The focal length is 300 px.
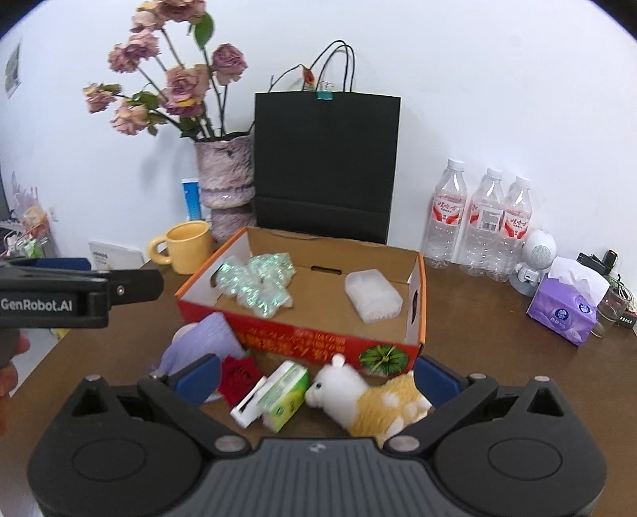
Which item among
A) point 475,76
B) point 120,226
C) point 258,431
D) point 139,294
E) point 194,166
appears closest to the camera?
point 139,294

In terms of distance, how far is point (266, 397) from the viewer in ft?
0.926

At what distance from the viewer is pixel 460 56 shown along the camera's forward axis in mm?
372

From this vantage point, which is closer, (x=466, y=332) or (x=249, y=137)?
(x=466, y=332)

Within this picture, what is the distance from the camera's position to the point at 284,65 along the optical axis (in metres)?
0.480

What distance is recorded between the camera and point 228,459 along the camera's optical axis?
51 millimetres

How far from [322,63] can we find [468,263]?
512 mm

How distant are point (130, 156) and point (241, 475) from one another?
1001mm

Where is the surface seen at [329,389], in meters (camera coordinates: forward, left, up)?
(0.303, -0.012, -0.110)

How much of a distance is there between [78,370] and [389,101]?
2.105ft

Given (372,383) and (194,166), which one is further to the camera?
(194,166)

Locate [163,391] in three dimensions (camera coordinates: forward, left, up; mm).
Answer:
(74, 45, -30)

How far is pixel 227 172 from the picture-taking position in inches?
21.42

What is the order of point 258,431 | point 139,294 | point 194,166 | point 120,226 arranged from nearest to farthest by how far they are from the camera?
point 139,294 → point 258,431 → point 194,166 → point 120,226

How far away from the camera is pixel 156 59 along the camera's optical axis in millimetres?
514

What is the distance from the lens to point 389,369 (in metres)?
0.348

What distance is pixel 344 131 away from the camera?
0.430m

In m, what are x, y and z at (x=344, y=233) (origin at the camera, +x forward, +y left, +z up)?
(0.531, -0.048, 0.097)

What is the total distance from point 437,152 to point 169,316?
1.897ft

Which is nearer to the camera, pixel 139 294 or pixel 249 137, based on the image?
pixel 139 294

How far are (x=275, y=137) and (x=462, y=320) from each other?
0.451 meters

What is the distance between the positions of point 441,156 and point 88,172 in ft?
3.892

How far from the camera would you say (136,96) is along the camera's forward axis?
0.418 m
